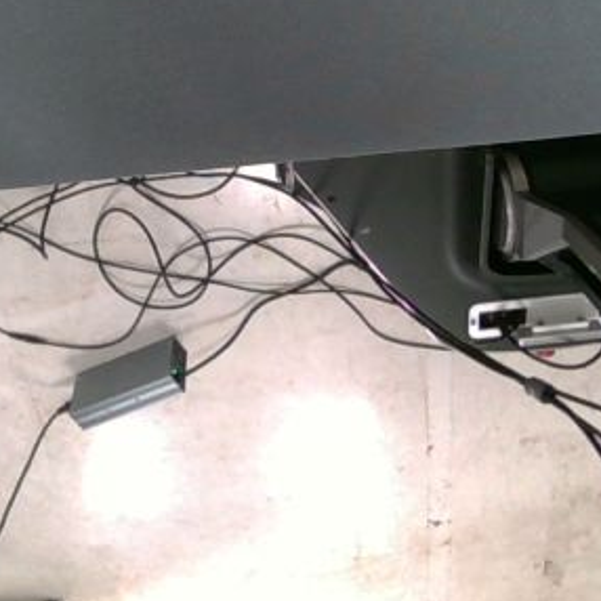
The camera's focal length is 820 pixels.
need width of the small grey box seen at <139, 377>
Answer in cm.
10.4 cm
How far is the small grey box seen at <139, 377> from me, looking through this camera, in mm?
1492 mm
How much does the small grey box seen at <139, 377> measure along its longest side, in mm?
234 mm
